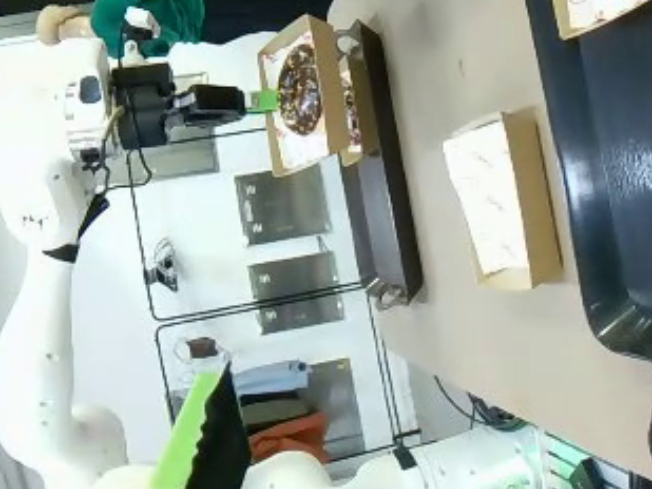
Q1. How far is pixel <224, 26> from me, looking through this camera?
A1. 308.4 cm

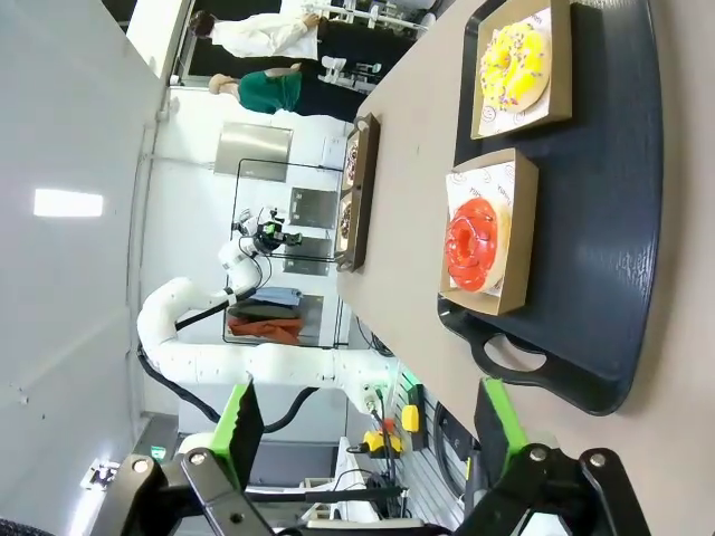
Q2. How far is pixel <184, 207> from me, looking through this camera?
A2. 404.8 cm

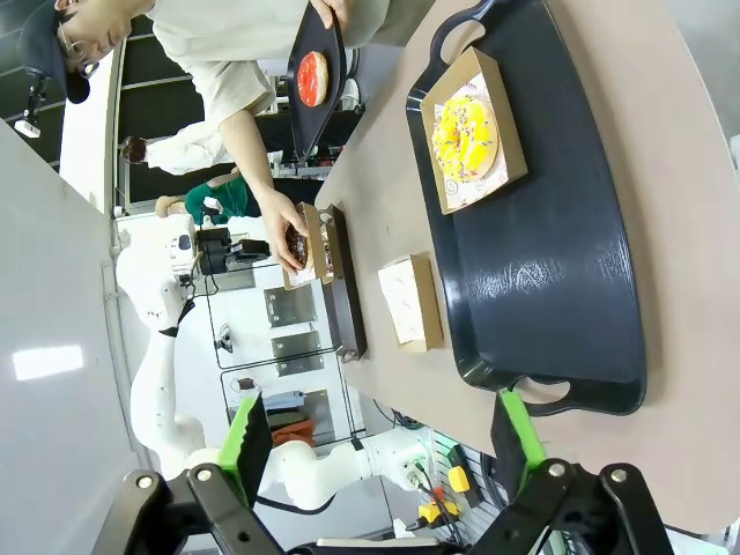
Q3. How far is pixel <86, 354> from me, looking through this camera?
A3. 294.0 cm

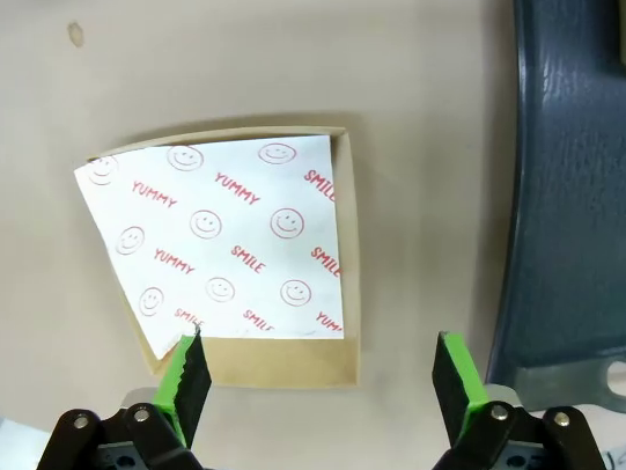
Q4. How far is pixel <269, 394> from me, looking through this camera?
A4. 28.1 cm

